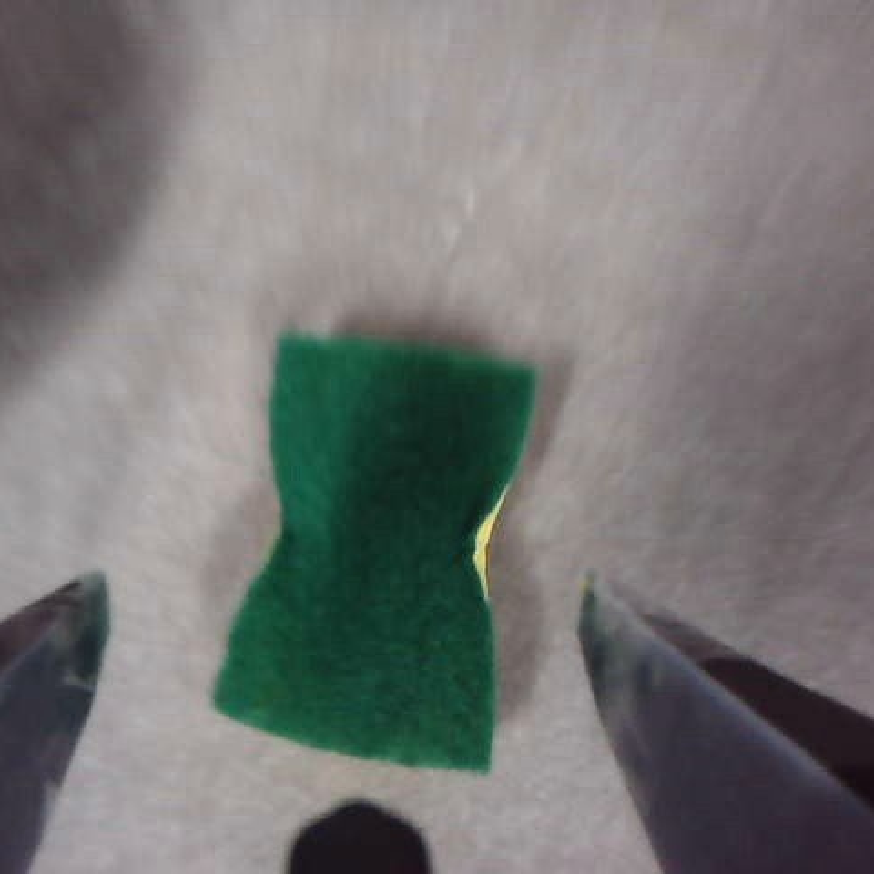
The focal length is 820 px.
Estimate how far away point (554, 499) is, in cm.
22.9
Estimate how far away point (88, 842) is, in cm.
22.7
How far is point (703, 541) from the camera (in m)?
0.222
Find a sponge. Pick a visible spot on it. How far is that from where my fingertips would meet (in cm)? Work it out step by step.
Where the fingertips would meet: pixel (345, 593), depth: about 13.4 cm
Sponge: pixel (379, 548), depth: about 19.8 cm
Forward = object depth - fingertip depth = 19.8 - 13.4 = 6.4 cm
Right of the fingertips: about 0.8 cm
Down from the fingertips: about 0.2 cm
Straight-line distance = sqrt(forward^2 + right^2 + down^2) = sqrt(6.4^2 + 0.8^2 + 0.2^2) = 6.5 cm
